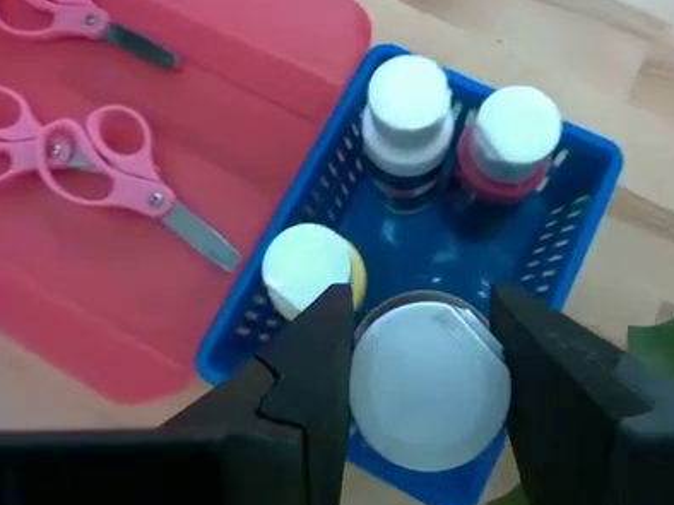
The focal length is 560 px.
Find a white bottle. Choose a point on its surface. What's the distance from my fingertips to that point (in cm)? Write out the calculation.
Where the fingertips would meet: at (432, 314), depth ≈ 10.9 cm
White bottle: at (407, 108), depth ≈ 17.7 cm
Forward = object depth − fingertip depth = 17.7 − 10.9 = 6.8 cm
Right of the fingertips ≈ -0.1 cm
Down from the fingertips ≈ -5.4 cm
Distance = √(forward² + right² + down²) = √(6.8² + (-0.1)² + (-5.4)²) = 8.7 cm
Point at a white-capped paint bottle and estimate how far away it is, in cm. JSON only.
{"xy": [423, 391], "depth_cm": 9.1}
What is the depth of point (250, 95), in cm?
30.0
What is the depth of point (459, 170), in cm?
20.3
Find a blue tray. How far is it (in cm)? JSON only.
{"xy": [580, 214], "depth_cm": 22.0}
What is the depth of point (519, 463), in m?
0.091
